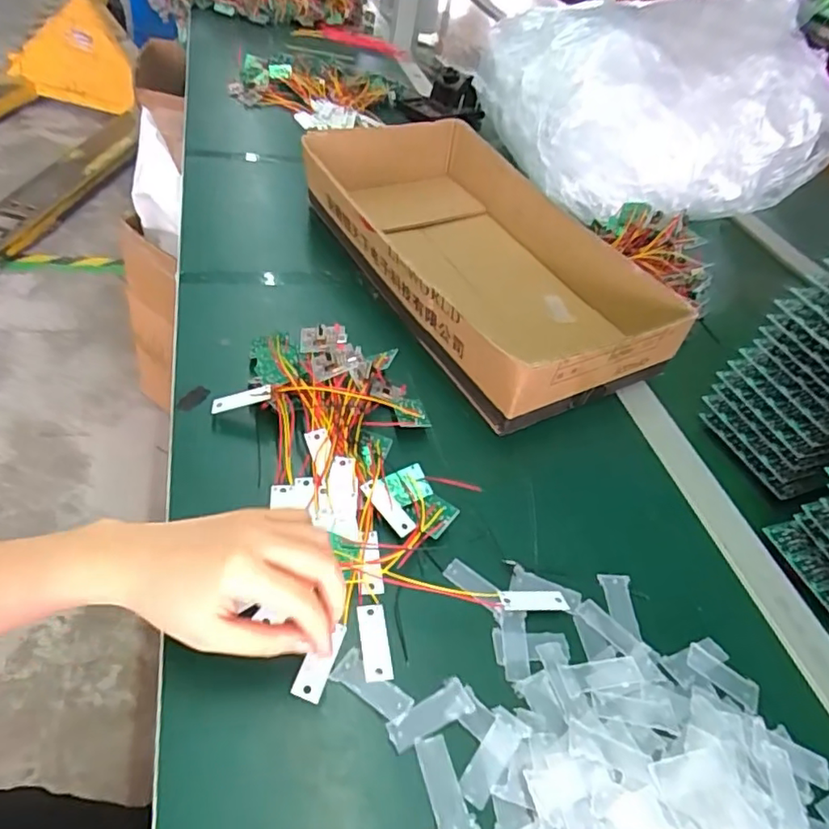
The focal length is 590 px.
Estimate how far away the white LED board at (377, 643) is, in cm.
35.7
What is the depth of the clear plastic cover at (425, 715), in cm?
32.7
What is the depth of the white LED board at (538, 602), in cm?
38.7
